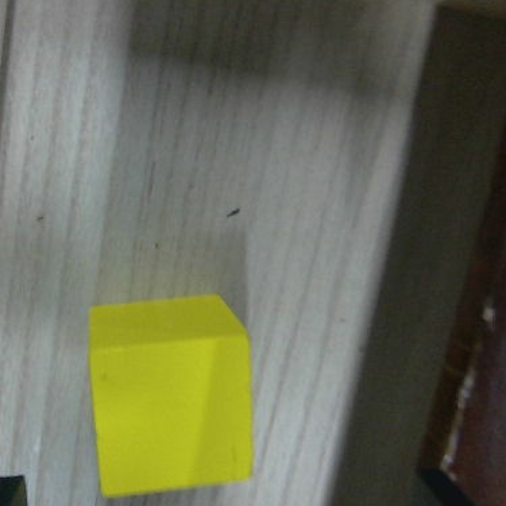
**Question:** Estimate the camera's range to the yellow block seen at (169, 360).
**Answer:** 19.0 centimeters

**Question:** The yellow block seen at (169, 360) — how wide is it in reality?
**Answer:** 4.9 centimeters

